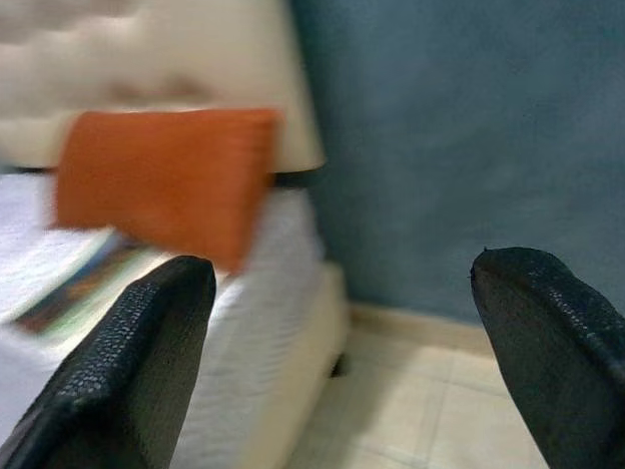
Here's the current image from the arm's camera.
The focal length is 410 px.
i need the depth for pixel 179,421 around 8.0cm
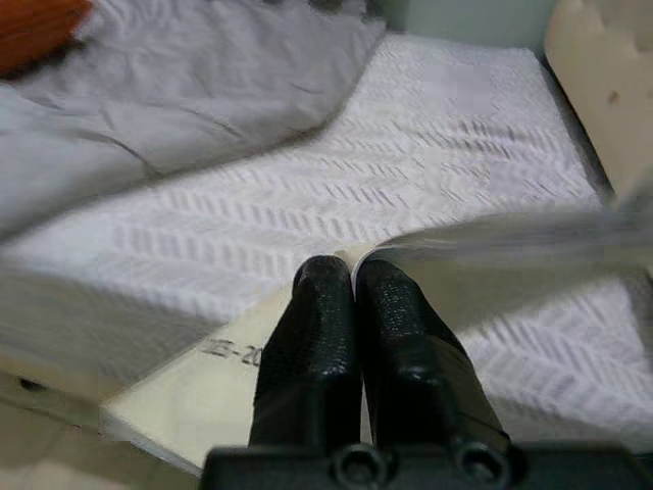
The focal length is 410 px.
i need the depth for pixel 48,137 around 48.5cm
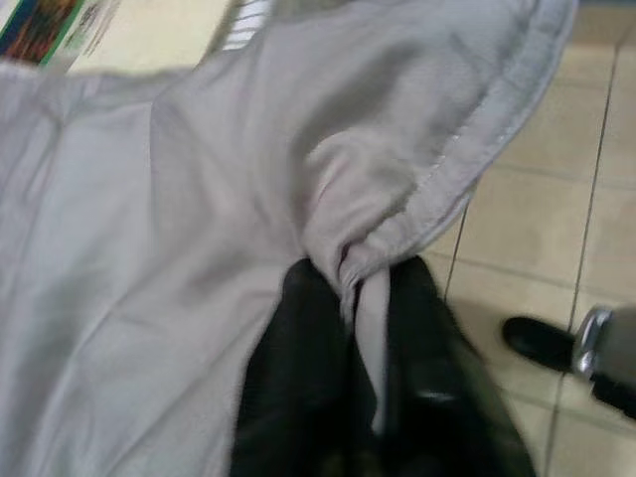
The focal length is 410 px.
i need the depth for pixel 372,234 around 7.6cm
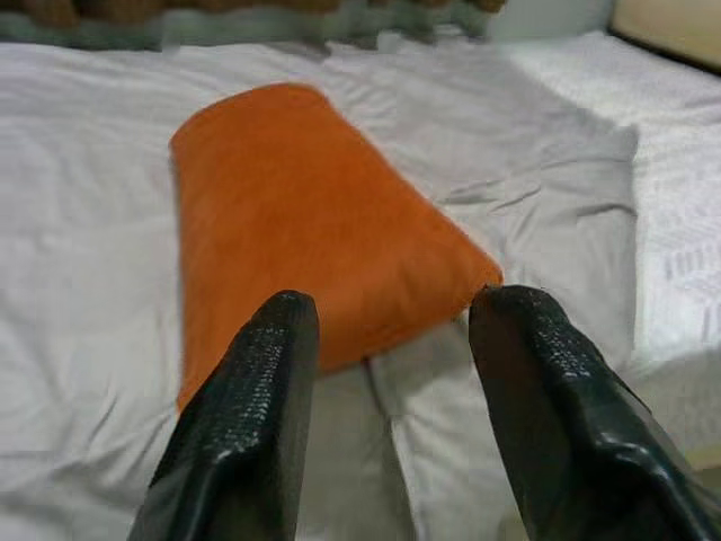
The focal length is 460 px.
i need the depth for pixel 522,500 around 7.9cm
